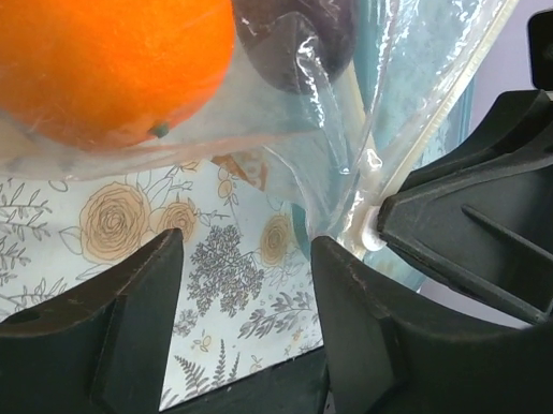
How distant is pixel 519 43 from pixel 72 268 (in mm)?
799

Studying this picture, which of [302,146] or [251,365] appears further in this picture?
[251,365]

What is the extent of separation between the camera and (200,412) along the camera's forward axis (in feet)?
0.950

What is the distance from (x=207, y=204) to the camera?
25.4cm

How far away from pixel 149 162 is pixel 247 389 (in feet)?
0.702

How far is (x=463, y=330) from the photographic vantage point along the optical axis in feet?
0.224

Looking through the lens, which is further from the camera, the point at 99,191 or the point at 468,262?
the point at 99,191

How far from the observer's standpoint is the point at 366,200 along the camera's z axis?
14.1 cm

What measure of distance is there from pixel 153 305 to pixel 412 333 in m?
0.066

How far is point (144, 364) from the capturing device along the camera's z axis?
0.098m

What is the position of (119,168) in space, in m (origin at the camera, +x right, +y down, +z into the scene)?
(-0.075, -0.018, 0.195)

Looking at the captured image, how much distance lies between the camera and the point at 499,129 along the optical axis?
7.60 inches

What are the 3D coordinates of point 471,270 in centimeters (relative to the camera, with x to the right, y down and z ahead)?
(7.4, 2.4, 16.4)

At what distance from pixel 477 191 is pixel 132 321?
13.0 centimetres

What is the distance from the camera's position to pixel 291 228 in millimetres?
342

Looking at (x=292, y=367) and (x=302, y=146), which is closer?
(x=302, y=146)

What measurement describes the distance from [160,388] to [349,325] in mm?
59

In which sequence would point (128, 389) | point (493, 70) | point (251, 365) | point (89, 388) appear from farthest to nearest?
1. point (493, 70)
2. point (251, 365)
3. point (128, 389)
4. point (89, 388)

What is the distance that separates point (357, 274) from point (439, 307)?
0.90 inches

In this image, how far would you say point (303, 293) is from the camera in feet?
1.248

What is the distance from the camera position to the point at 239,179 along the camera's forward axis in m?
0.275

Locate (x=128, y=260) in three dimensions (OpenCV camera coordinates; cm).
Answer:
(-4.0, 1.4, 11.1)

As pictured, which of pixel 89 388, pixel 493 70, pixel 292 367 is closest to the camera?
pixel 89 388
